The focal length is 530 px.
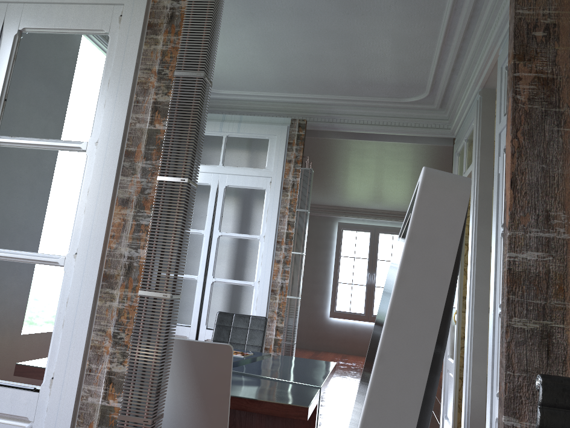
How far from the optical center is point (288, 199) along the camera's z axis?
5.04 meters

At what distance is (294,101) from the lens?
5249 millimetres

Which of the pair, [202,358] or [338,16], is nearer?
[202,358]

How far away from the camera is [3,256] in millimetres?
1989

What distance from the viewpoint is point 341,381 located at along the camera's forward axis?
749cm

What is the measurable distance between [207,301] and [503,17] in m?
3.43

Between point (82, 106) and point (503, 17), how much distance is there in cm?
235

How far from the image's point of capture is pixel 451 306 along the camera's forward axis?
0.86 feet

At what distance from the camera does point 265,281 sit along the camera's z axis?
4955 millimetres

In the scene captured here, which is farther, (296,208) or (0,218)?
(296,208)

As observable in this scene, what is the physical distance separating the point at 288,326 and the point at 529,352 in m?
3.43

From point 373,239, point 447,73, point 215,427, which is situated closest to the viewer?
point 215,427

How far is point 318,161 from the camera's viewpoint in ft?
25.2

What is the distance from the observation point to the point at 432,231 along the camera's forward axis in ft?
0.78

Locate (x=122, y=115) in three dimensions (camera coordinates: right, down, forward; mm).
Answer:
(-608, -368, 1988)

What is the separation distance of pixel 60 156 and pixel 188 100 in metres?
0.55

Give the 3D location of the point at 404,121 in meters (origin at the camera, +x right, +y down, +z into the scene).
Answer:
(1.18, -0.92, 5.23)

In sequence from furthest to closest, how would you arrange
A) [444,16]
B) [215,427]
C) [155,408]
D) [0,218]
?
[444,16] → [215,427] → [0,218] → [155,408]

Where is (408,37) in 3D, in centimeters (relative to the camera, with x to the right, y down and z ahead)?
(88, -126, 373)

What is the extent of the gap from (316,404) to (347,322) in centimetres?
862

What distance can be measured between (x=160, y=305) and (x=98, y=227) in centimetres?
36

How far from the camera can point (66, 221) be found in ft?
6.52

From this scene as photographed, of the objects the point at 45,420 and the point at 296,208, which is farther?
the point at 296,208
